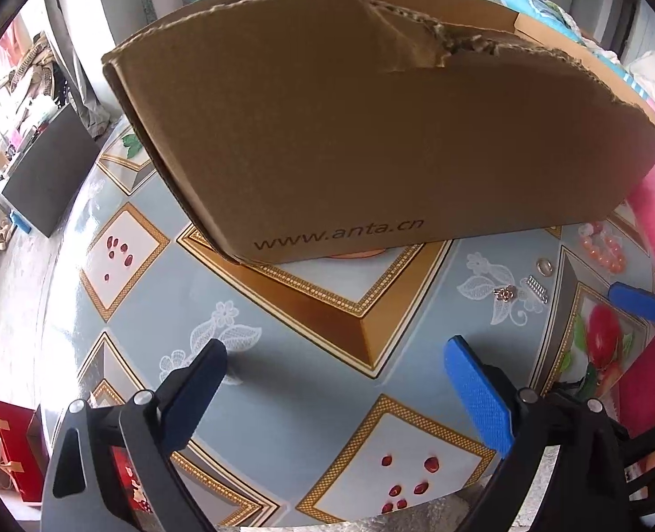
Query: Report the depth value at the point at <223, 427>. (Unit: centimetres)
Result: 10.0 cm
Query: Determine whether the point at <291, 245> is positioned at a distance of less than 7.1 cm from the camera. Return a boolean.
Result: false
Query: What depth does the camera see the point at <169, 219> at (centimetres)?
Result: 15.3 cm
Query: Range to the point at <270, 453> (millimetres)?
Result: 95 mm
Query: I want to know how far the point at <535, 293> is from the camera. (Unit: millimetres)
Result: 121 mm
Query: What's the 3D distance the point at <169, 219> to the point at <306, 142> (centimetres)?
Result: 12.7 cm
